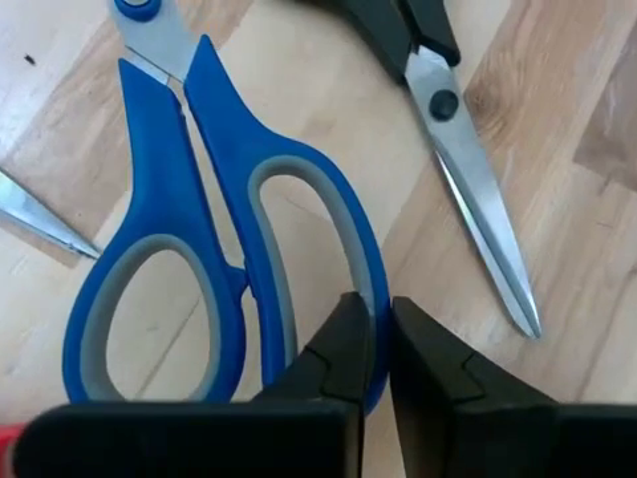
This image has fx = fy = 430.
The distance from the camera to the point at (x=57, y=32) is 172 millimetres.
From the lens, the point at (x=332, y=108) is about 156 millimetres away.
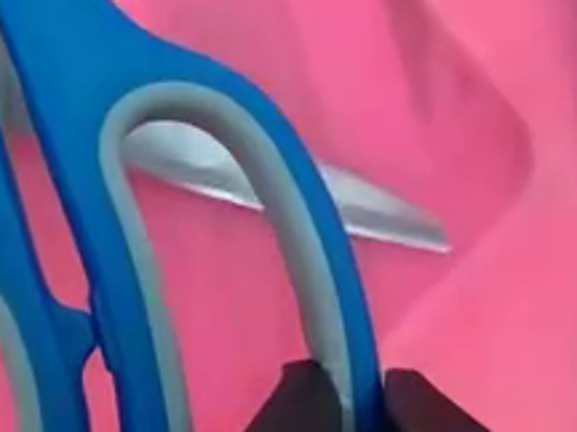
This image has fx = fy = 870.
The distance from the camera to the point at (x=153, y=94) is 109 millimetres.
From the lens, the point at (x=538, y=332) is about 191 millimetres away.
